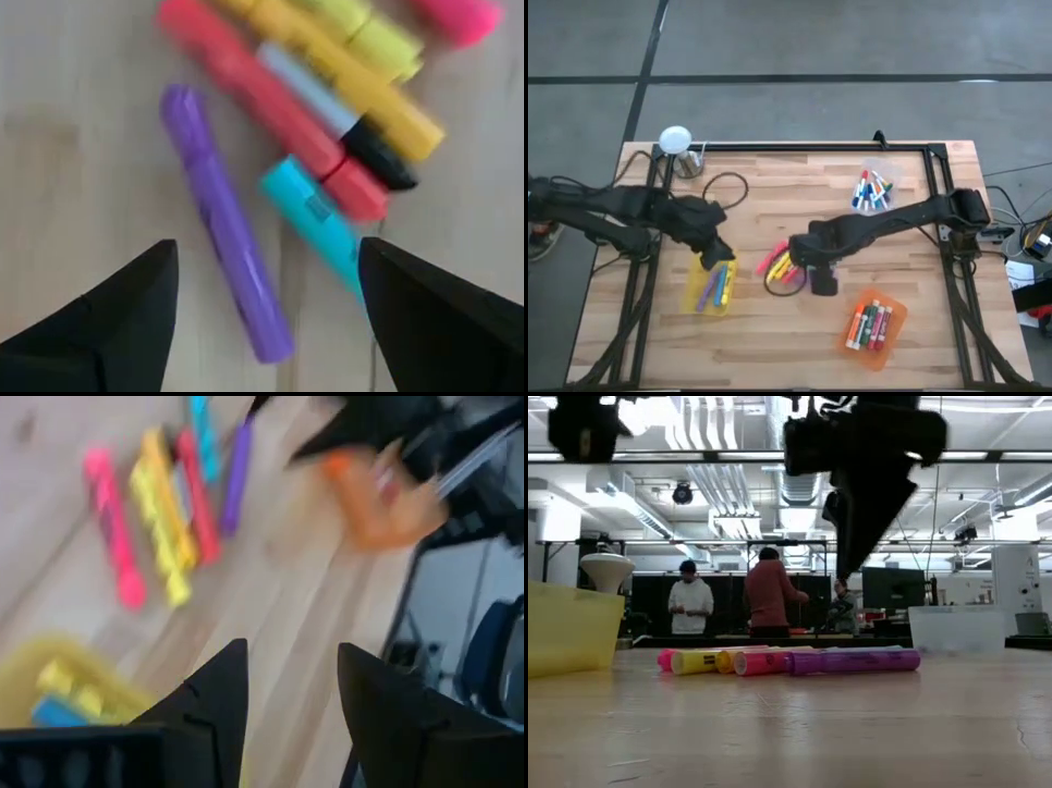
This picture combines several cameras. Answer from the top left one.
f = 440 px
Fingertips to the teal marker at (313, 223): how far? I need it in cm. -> ~7.1cm
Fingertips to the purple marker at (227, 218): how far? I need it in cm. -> ~7.2cm
